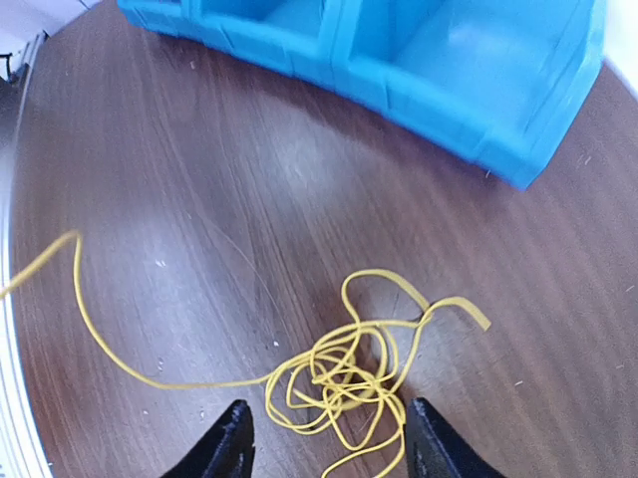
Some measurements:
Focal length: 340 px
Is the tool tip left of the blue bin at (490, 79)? Yes.
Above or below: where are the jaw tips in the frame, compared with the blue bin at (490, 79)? Below.
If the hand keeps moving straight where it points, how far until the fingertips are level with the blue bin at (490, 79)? Around 8.7 in.
